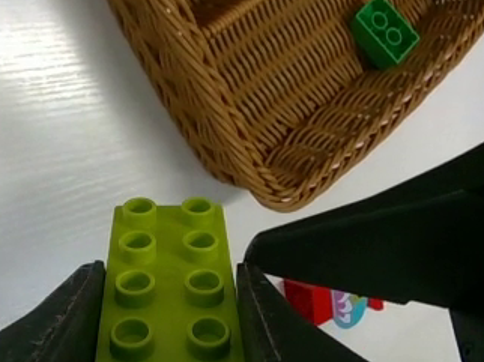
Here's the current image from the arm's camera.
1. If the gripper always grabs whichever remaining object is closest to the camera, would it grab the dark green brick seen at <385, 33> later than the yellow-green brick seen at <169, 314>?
yes
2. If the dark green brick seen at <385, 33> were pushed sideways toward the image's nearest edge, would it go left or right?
right
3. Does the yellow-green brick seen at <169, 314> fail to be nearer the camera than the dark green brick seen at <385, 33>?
no
